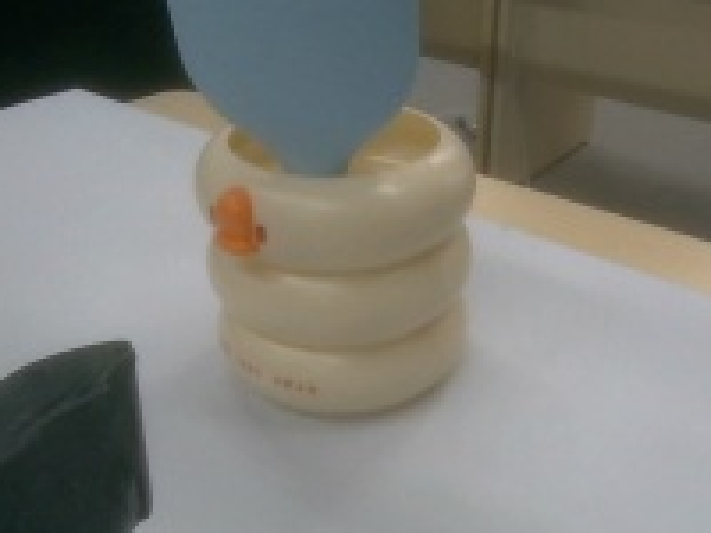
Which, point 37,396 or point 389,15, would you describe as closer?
point 37,396

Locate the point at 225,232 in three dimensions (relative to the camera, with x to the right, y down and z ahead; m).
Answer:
(-0.042, -0.011, 0.268)

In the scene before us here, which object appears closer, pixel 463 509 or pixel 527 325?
pixel 463 509

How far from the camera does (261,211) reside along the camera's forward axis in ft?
0.853

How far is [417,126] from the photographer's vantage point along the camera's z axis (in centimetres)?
30.9

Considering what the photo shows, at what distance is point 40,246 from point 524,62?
1.571 metres

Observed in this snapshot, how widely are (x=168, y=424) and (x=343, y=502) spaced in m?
0.081

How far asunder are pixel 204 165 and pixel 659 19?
154.6cm

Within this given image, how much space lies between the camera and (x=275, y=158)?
0.951 feet

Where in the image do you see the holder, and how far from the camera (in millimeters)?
(339,286), 273 millimeters

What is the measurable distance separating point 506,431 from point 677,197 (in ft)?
6.419

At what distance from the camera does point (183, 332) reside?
0.361 metres

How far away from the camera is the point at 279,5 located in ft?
0.721

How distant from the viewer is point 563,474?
0.898 feet

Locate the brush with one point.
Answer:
(282,8)

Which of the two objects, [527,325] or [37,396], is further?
[527,325]

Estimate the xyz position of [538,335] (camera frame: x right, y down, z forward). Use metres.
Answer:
(0.085, 0.032, 0.349)

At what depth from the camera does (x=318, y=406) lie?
0.300m

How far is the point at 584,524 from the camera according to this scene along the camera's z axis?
25.3cm
